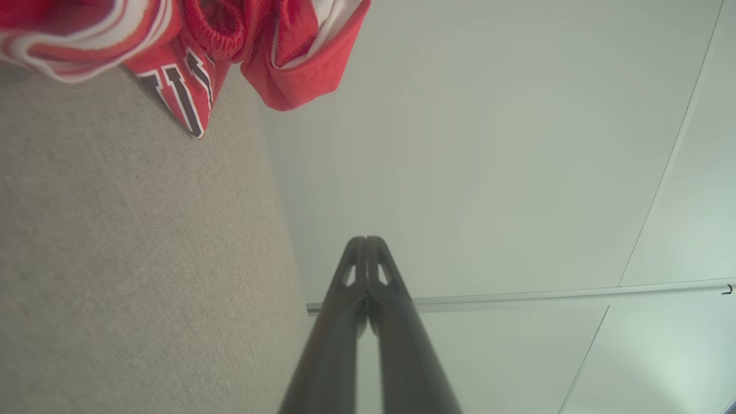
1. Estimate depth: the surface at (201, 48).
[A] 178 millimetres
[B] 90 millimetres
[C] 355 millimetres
A
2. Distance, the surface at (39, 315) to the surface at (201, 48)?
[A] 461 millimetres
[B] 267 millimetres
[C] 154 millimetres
C
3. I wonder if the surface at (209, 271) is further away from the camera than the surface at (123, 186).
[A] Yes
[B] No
A
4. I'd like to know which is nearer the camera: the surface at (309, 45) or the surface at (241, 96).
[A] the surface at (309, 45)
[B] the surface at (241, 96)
A
